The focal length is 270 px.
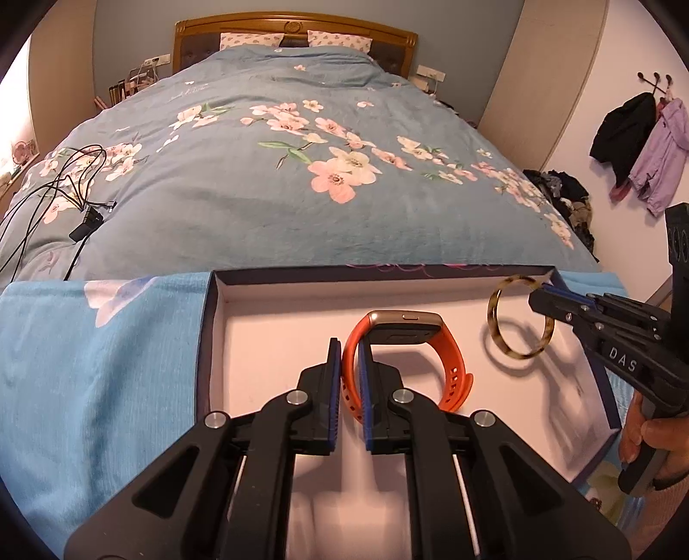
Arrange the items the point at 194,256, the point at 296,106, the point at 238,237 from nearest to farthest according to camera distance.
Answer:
the point at 194,256
the point at 238,237
the point at 296,106

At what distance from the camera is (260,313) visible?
15.6 centimetres

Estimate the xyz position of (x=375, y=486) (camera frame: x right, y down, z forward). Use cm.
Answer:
(1.5, 10.8, 10.6)

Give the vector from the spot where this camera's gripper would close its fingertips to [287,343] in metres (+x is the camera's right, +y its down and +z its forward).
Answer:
(-0.035, 0.003, 0.018)

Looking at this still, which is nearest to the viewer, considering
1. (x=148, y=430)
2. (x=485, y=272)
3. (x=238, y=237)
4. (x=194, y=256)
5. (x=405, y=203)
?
(x=148, y=430)

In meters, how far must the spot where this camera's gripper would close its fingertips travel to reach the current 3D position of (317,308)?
0.042

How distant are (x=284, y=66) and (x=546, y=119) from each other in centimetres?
179.5

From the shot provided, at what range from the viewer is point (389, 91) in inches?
41.99

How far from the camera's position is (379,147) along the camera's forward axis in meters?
0.568

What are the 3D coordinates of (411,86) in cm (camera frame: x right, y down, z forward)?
(39.3, -116.4, 127.9)

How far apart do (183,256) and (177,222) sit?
0.046 m

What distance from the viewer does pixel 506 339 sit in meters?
0.179

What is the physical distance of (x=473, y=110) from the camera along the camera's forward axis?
192.4 centimetres

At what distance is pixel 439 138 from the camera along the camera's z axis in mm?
741

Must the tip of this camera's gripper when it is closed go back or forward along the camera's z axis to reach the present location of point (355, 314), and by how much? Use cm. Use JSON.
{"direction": "forward", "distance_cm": 3.8}

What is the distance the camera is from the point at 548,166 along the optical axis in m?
1.359

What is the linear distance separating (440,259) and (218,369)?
0.323 metres

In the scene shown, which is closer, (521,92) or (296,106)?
(296,106)

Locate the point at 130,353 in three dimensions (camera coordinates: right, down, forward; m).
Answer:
(-0.131, 0.045, 0.115)

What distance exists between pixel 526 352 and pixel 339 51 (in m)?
1.821

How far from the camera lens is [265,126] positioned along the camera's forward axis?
400mm

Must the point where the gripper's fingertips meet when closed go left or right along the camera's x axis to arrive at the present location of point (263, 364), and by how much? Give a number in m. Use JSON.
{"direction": "left", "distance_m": 0.047}

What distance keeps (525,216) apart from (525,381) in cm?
51.6

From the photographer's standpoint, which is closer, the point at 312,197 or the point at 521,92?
the point at 312,197

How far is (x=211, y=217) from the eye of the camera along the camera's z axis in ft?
0.928

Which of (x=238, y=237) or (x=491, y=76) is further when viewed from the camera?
(x=491, y=76)

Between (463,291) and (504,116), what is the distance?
2.391 metres
